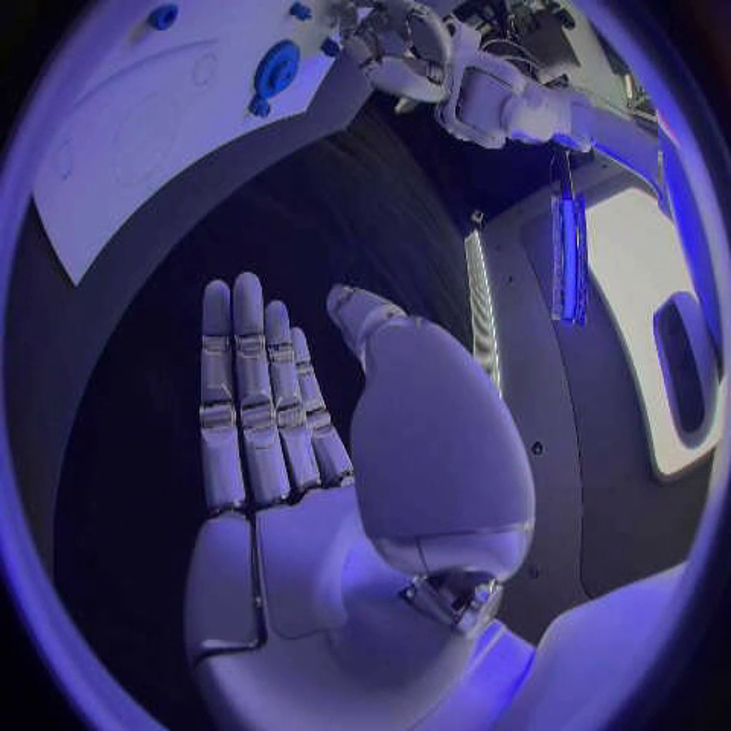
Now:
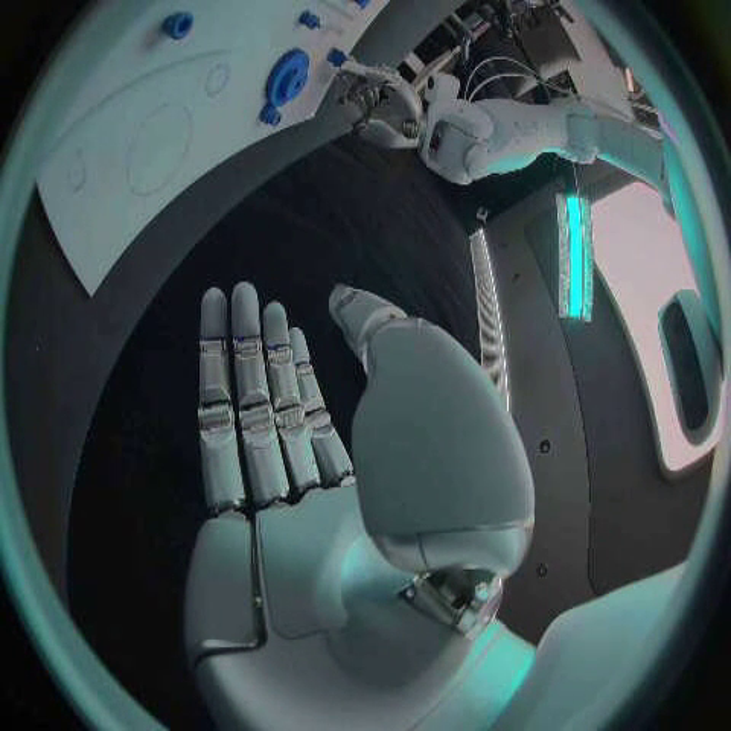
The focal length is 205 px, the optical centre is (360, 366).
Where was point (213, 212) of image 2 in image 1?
[203, 203]
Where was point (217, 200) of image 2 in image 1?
[206, 191]
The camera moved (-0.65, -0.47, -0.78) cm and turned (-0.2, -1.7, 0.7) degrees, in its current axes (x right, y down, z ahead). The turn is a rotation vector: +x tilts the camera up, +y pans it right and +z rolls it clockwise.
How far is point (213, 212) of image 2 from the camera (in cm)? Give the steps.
Match in image 1: (203, 203)
Lens distortion: too large to triangulate
Estimated depth ≈ 21.2 cm
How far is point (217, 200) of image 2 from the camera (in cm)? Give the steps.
Match in image 1: (206, 191)
Lens distortion: too large to triangulate
Estimated depth ≈ 20.0 cm
